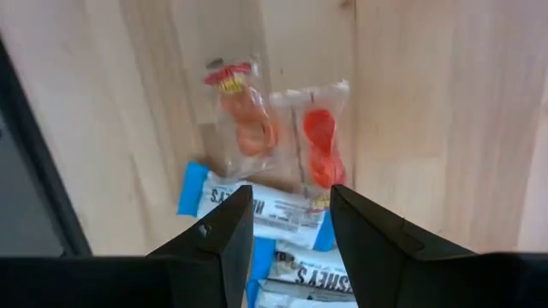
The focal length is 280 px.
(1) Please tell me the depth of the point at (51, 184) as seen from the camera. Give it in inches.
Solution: About 6.9 inches
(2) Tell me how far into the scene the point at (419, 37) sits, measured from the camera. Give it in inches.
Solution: About 5.2 inches
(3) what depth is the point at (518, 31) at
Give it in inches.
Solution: About 5.0 inches
